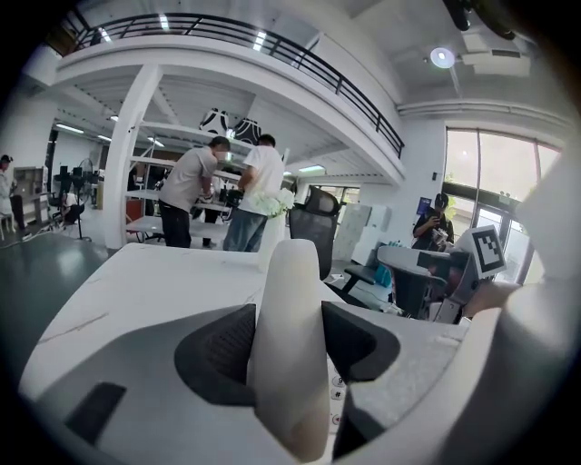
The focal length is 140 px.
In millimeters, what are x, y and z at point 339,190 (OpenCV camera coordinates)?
(1873, -1636, 4824)

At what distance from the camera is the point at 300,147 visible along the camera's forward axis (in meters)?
3.192

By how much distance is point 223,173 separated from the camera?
1438mm

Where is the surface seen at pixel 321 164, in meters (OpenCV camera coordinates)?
(1.032, -2.171, 3.972)

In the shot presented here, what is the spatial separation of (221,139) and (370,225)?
362.9 cm

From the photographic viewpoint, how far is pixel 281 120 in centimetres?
216.9

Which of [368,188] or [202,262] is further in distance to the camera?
[368,188]

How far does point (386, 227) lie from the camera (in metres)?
3.092

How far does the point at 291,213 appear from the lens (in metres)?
0.756

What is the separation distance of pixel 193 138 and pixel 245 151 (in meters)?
0.723

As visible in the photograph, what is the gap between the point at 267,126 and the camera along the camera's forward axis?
8.137 feet

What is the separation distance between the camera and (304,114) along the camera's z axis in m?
1.599

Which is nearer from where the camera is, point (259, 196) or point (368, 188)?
point (259, 196)

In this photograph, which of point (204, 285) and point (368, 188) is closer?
point (204, 285)

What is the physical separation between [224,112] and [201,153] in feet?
2.926

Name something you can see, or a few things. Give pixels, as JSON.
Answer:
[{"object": "handset", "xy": [289, 346]}]

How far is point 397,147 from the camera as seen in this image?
8.843ft

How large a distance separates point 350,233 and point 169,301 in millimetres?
4100
